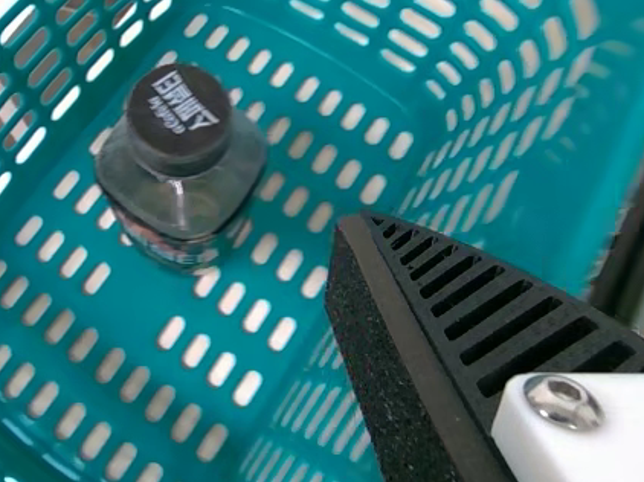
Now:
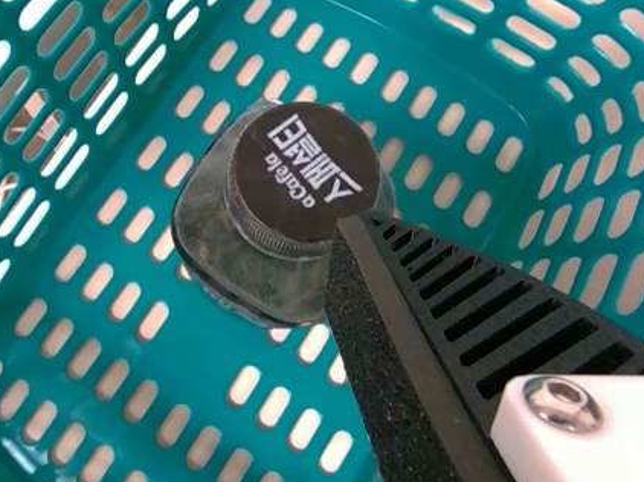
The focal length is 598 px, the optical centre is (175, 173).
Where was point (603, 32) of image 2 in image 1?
[457, 40]
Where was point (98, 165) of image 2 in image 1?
[54, 149]
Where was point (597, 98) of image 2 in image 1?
[459, 94]
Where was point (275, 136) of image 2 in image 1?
[158, 86]
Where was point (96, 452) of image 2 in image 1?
[43, 387]
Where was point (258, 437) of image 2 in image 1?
[182, 375]
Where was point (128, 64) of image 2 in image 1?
[79, 63]
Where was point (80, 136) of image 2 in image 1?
[37, 119]
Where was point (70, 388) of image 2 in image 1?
[24, 334]
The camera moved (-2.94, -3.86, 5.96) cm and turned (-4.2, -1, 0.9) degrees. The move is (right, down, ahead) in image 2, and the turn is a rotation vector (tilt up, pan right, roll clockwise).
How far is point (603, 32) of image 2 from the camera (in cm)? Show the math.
Match in image 1: (457, 40)
Lens distortion: small
With the camera's turn undone = (457, 40) rotated by (4.2, 1, -0.9) degrees = (473, -13)
Shift in x = 473 - 603 = -130 px
Pixels from centre = 473 - 175 = 298 px
Depth = (focal length · move right - pixels from centre · move ahead) / shift = (598 · (-2.94) - 298 · 5.96) / (-130) = (-1758.12 - 1776.08) / (-130) = -3534.2 / (-130) = 27.2 cm
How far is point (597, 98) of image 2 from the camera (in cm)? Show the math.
Match in image 1: (459, 94)
Lens distortion: small
With the camera's turn undone = (459, 94) rotated by (4.2, 1, -0.9) degrees = (474, 43)
Shift in x = 474 - 597 = -123 px
Pixels from centre = 474 - 175 = 299 px
Depth = (focal length · move right - pixels from centre · move ahead) / shift = (598 · (-2.94) - 299 · 5.96) / (-123) = (-1758.12 - 1782.04) / (-123) = -3540.16 / (-123) = 28.8 cm
